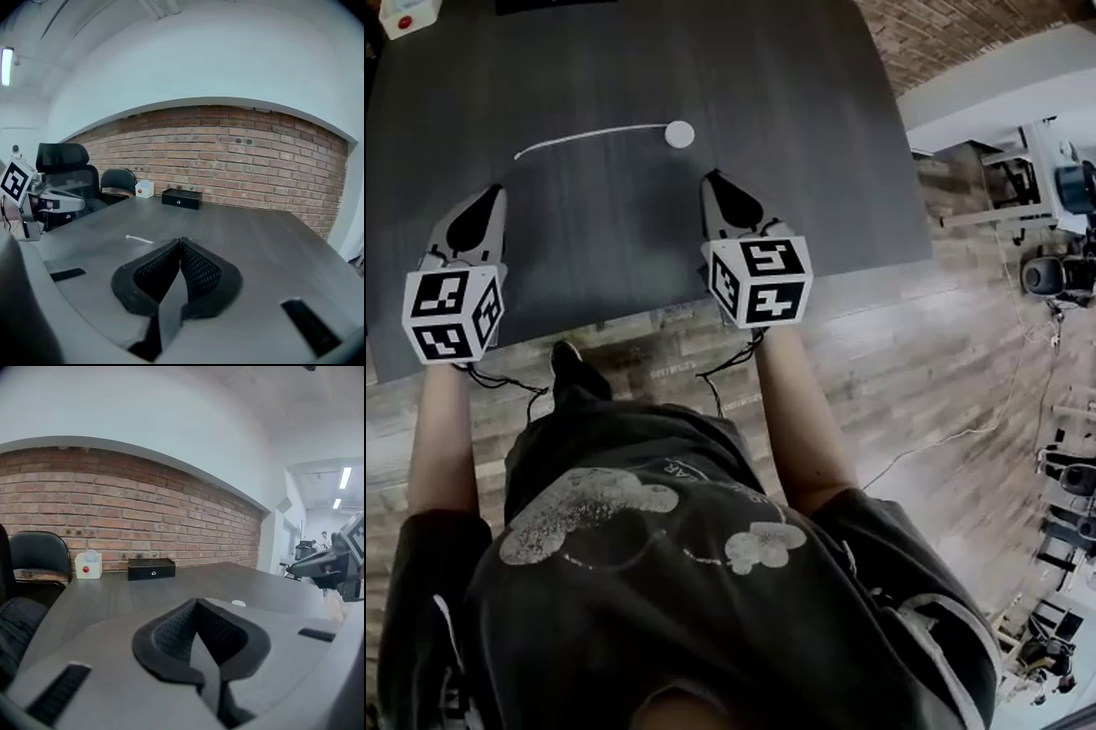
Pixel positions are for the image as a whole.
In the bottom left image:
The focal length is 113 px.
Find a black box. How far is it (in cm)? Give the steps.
Position in the image: (151, 569)
Edge pixels: (128, 569), (175, 569)
Apparent size = 175 - 128 = 47 px
Physical size ~ 24.2 cm
Distance from the camera = focal length * physical size / apparent size = 113 * 24.2 / 47 = 58.2 cm
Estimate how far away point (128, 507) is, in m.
0.577
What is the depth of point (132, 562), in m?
0.548
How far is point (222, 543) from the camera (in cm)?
105.6
